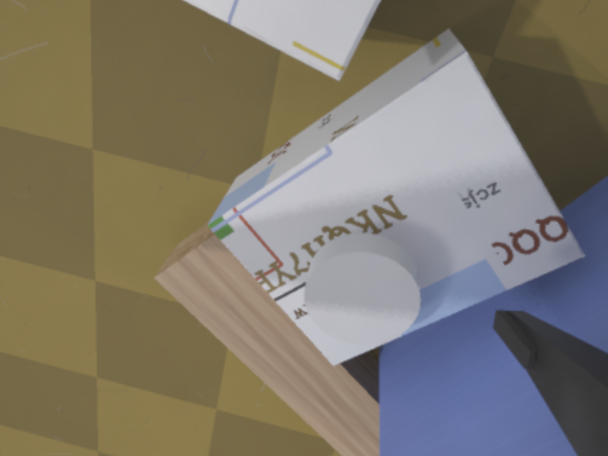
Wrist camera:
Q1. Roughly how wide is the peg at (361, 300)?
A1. 2.7 cm

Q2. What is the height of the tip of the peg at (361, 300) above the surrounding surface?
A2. 0.9 cm

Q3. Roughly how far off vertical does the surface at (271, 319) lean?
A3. 90°

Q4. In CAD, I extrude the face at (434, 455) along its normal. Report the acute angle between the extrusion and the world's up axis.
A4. 90°

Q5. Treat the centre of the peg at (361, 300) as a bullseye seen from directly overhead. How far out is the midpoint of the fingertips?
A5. 2.5 cm

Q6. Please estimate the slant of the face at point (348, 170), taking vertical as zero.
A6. 90°

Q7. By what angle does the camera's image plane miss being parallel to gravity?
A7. 59°

